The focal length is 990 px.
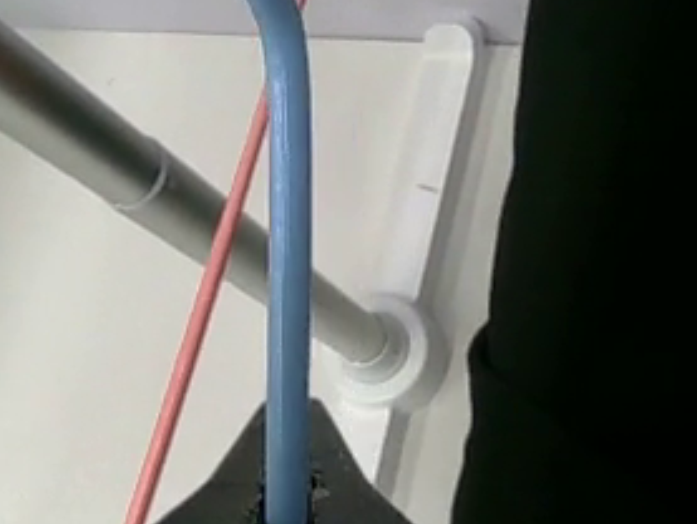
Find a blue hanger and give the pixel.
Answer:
(285, 222)

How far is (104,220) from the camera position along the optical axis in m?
0.619

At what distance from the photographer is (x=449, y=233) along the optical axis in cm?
51.7

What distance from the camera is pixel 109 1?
623mm

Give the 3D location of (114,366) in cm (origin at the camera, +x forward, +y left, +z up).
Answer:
(57.8, 13.8, -6.2)

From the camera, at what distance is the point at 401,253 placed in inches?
19.99

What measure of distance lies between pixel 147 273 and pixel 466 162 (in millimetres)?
204

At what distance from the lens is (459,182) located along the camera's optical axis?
522 mm

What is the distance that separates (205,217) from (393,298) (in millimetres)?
201

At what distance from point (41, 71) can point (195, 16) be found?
39.8 centimetres

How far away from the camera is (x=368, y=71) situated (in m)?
0.575

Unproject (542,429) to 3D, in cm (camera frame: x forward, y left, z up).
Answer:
(21.0, -4.1, -3.6)

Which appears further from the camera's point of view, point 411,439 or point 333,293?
point 411,439

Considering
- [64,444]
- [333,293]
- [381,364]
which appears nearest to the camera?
[333,293]

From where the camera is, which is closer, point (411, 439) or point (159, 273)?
point (411, 439)

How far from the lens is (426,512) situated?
0.477 metres

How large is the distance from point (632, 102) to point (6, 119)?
14.5cm

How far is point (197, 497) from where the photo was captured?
0.103 m
